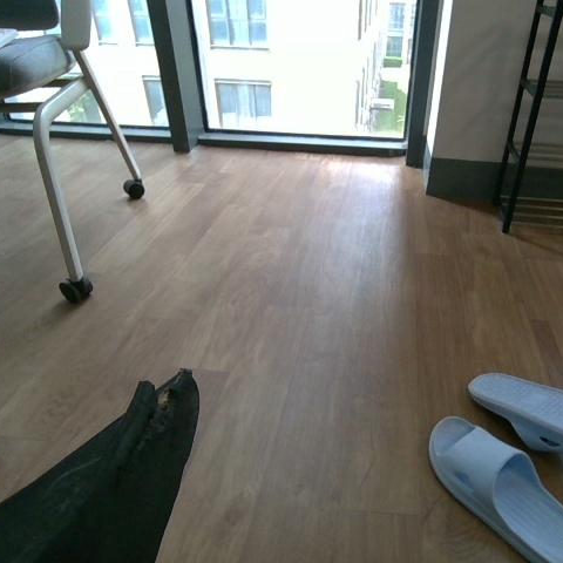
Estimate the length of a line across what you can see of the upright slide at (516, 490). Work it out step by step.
True size ≈ 9.2 cm
Endpoints: (488, 524), (535, 469)
Size in the image = √((535 − 488)² + (524 − 469)²) = 72 px
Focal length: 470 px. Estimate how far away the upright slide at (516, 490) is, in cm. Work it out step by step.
Depth = focal length × true size ÷ size in the image = 470 × 9.2 ÷ 72 = 60.1 cm
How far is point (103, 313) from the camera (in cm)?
93.7
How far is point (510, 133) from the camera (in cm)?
128.4
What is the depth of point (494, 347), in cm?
84.7
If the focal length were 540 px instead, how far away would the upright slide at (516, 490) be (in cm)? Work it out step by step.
Depth = focal length × true size ÷ size in the image = 540 × 9.2 ÷ 72 = 69.0 cm
